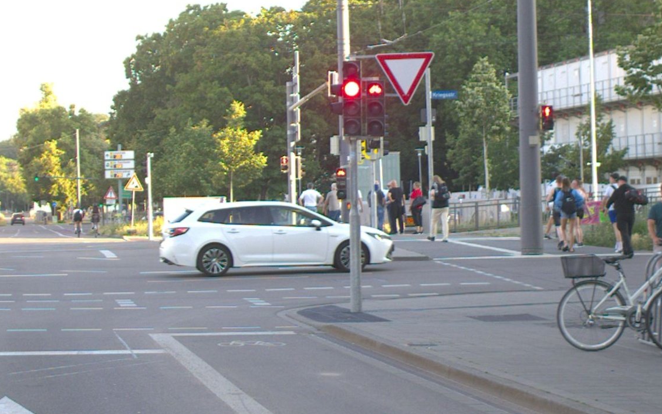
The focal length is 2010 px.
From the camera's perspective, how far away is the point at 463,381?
18305mm

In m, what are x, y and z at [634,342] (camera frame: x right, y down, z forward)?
(3.01, 1.34, 20.03)

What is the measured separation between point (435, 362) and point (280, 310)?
1036 cm

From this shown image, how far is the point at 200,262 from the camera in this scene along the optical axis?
128 ft

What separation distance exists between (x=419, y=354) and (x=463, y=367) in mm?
2094

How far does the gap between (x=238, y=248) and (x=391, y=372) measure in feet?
65.5

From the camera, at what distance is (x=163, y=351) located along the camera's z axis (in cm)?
2230

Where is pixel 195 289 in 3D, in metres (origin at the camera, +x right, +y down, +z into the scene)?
(-2.41, 1.44, 35.57)

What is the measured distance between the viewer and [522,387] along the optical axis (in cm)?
1639

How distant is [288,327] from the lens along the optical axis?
87.8 ft

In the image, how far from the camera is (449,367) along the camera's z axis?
752 inches

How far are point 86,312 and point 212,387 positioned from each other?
12397mm

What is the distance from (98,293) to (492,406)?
19.3m

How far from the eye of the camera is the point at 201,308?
30887 millimetres

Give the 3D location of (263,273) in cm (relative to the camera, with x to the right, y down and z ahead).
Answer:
(-131, 130, 3937)

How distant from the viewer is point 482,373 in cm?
1787

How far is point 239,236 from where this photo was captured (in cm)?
3914

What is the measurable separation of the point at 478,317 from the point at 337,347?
5123 millimetres
